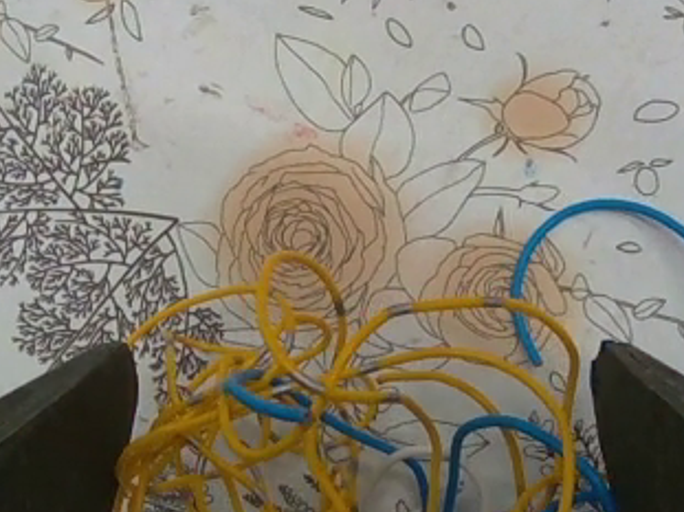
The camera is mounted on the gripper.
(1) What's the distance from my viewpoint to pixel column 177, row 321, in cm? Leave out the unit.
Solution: 18.7
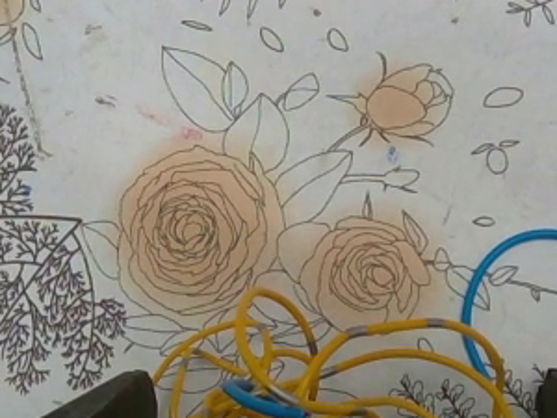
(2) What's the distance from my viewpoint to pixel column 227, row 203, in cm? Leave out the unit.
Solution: 17.1
